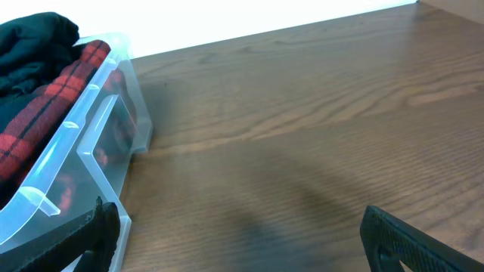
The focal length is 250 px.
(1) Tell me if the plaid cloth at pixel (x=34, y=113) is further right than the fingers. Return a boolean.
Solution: false
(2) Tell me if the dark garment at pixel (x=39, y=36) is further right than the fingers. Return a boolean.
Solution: false
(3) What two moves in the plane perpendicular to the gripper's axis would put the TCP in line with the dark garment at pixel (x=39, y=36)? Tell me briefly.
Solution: Go 20.2 centimetres left and 6.0 centimetres up.
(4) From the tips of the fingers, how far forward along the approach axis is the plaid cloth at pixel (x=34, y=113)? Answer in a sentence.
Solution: Along the tool axis, the plaid cloth at pixel (x=34, y=113) sits beyond the tool tip by 11.6 centimetres.
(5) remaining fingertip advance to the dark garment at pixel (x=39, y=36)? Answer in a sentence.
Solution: The dark garment at pixel (x=39, y=36) lies ahead of the gripper tips, along the gripper axis, by 19.0 centimetres.
